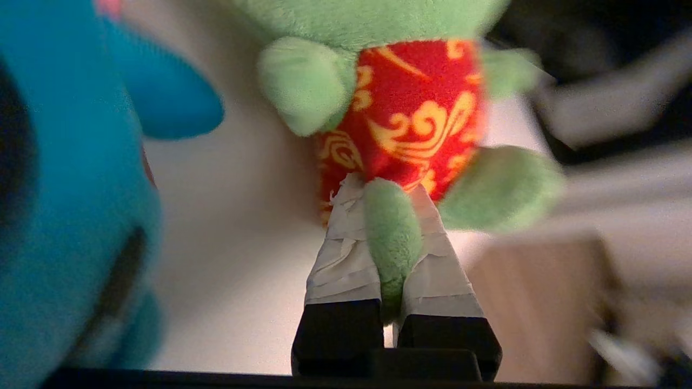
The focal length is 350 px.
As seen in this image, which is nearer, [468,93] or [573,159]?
[468,93]

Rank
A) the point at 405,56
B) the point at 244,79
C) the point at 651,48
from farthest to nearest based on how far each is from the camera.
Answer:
the point at 651,48 > the point at 244,79 > the point at 405,56

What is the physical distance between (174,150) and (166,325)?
0.064 metres

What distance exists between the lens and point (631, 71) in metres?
0.325

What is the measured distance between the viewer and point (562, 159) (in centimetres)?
38.8

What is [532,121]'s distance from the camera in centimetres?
35.9

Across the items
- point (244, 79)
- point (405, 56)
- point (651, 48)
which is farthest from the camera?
point (651, 48)

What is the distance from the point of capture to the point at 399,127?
0.120 m

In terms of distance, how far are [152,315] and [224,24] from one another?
133 millimetres

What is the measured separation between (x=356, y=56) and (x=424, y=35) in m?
0.024

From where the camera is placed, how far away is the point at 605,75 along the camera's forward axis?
13.23 inches

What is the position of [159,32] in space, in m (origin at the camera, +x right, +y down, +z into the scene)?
(-0.078, -0.070, 0.145)

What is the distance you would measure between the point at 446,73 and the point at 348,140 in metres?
0.041

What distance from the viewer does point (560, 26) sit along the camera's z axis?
11.92 inches

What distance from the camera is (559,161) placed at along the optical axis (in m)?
0.387

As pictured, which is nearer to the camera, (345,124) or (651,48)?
(345,124)

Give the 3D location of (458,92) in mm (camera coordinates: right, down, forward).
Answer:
(39, -38, 123)

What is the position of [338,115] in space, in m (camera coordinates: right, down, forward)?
(-0.003, -0.030, 0.125)

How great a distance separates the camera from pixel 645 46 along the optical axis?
0.311 m

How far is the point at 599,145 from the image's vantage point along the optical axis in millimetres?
366

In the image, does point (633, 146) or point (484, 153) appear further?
point (633, 146)

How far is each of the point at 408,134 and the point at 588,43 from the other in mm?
304

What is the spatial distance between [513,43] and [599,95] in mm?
116
